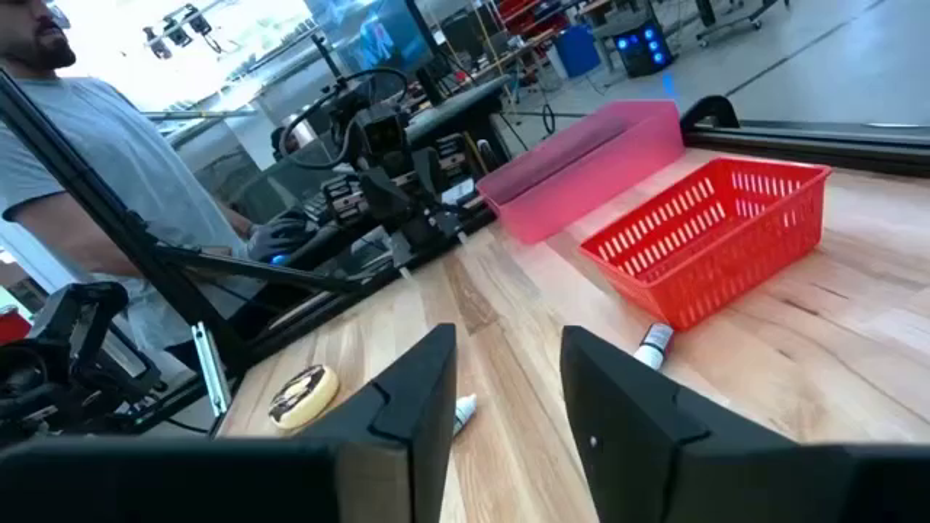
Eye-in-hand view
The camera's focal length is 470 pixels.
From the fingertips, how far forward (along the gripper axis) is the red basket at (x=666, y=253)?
303 mm.
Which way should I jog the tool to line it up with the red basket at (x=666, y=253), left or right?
Right.
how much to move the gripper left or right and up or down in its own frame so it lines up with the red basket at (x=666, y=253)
168 mm to the right, 83 mm down.
